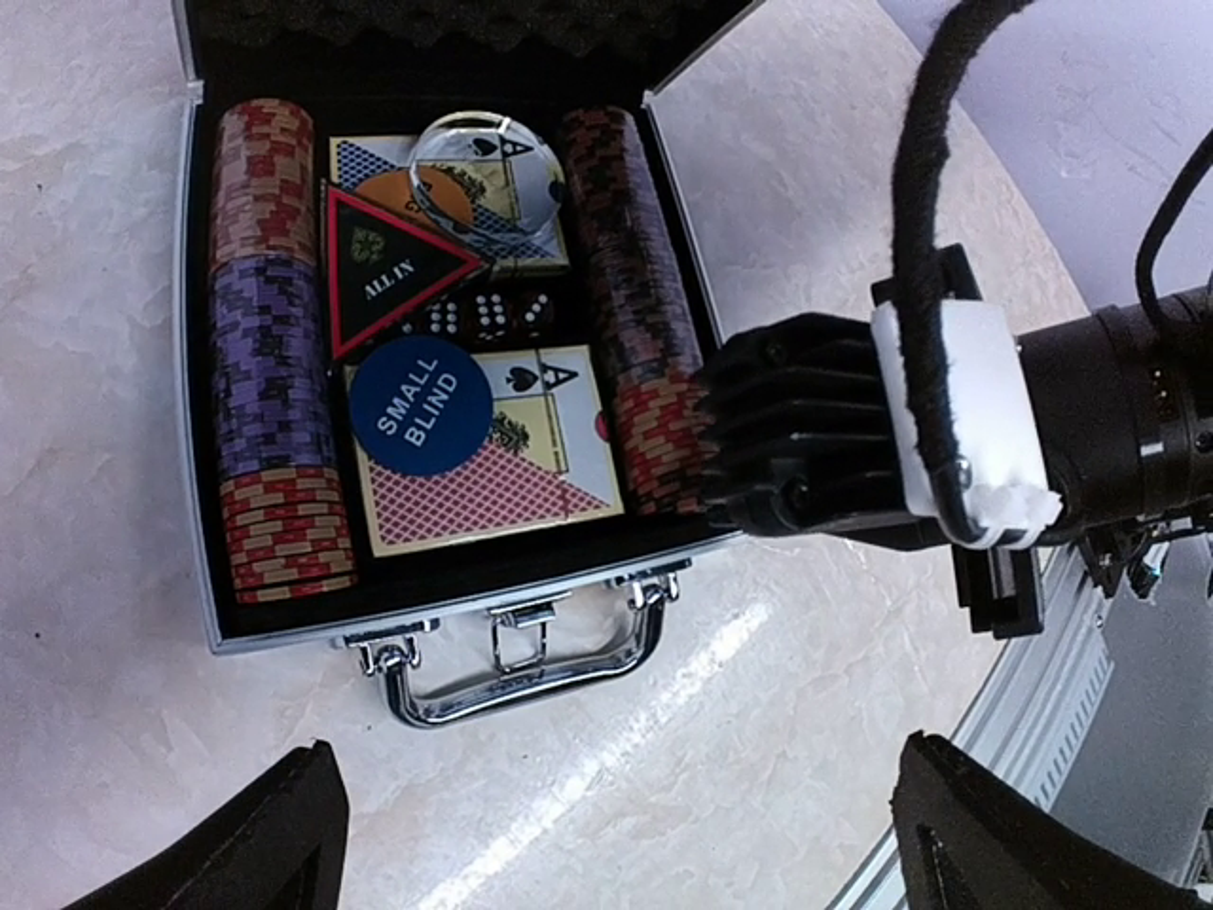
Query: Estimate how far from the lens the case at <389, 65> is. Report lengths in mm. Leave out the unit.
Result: 225
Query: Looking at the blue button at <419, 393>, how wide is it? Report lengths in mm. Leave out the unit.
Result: 47
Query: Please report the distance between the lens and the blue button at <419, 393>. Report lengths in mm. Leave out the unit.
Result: 214
